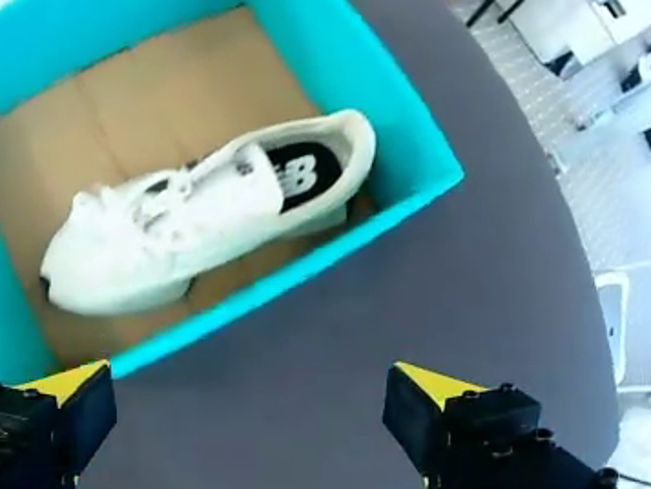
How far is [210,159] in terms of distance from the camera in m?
0.249

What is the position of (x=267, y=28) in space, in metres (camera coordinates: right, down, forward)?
(-0.056, -0.239, 0.374)

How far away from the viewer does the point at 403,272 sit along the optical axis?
402 millimetres

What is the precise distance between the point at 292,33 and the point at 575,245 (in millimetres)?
497

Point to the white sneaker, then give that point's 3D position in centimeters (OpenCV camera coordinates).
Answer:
(197,210), at (-8.6, -2.3, 24.9)

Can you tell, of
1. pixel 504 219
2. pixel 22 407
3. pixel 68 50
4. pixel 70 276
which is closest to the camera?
pixel 22 407

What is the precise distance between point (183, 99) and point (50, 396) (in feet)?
1.125

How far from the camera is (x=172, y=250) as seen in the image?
0.782 ft

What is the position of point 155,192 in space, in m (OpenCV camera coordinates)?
(-0.118, -0.036, 0.248)

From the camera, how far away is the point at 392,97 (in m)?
0.285

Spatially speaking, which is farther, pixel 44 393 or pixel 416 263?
pixel 416 263

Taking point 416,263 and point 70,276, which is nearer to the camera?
point 70,276

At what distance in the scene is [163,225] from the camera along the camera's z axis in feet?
0.806

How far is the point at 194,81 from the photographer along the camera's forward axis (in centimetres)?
35.3

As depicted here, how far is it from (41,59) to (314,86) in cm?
27.8

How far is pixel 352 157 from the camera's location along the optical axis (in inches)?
10.83

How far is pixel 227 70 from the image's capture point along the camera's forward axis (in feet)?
1.199

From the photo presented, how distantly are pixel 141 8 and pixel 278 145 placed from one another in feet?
0.655
